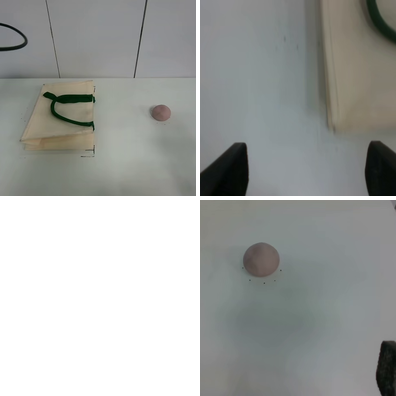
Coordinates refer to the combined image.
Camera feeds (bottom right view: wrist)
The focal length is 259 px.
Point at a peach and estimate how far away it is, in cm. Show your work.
Location: (261, 259)
Opposite edges: (243, 259), (279, 259)
Size in the image = 279 - 243 = 36 px
Actual size ≈ 7.0 cm
Depth = focal length · actual size / size in the image = 259 · 7.0 / 36 = 50.4 cm
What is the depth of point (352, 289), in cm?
47.7
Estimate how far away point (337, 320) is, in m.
0.435
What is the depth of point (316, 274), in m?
0.506
